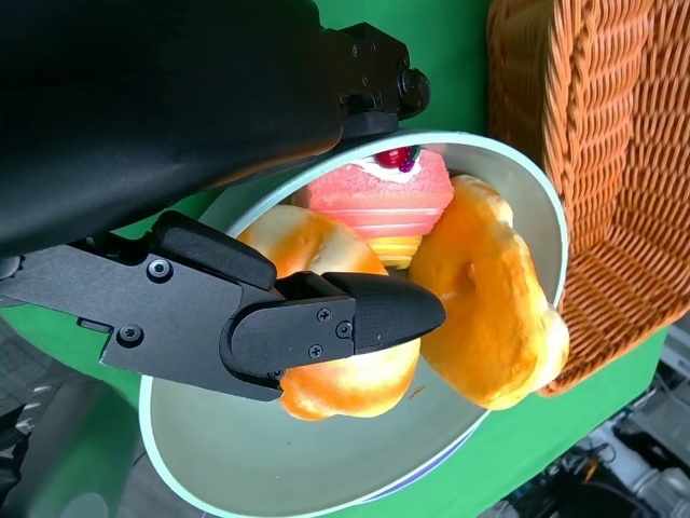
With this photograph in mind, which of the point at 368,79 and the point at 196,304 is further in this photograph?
the point at 368,79

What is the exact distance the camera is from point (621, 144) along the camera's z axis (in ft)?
1.016

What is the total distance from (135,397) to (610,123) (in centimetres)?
35.5

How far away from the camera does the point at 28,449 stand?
1.148 feet

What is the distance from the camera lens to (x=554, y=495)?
8.170ft

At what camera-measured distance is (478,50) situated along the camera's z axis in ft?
0.762

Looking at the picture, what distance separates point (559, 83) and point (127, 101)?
0.160m

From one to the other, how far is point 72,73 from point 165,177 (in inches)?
0.75

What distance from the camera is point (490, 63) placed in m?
0.234

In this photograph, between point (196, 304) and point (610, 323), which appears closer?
point (196, 304)

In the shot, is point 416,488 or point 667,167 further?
point 416,488

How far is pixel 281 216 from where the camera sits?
0.177 metres

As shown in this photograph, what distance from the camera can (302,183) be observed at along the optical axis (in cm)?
14.8

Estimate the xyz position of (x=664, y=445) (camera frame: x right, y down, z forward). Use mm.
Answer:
(2100, 1244, 2812)

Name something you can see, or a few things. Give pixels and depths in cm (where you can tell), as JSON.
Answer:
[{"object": "bowl", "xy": [325, 479], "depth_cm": 25.0}, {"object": "bread", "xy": [485, 325]}, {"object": "orange wicker basket", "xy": [604, 162], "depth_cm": 31.0}, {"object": "cake", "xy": [377, 199], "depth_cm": 17.3}]

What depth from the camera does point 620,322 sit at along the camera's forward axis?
0.329 m

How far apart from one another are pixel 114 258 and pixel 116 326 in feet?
0.048

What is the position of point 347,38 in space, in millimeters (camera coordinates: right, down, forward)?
(-2, -69, 132)
